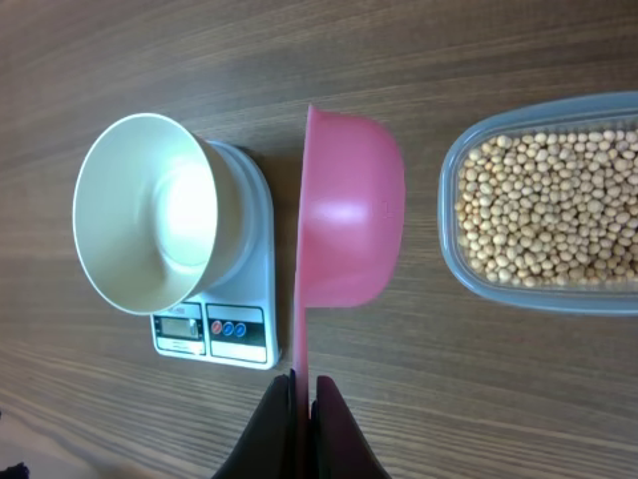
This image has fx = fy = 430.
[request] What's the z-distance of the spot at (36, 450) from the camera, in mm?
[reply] 579mm
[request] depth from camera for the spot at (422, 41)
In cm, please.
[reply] 35.5cm
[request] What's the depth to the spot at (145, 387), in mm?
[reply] 490mm
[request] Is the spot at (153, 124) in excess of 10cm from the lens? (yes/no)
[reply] Yes
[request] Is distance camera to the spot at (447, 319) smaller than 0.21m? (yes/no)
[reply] No
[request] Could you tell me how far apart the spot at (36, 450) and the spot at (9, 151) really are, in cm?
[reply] 42.5cm
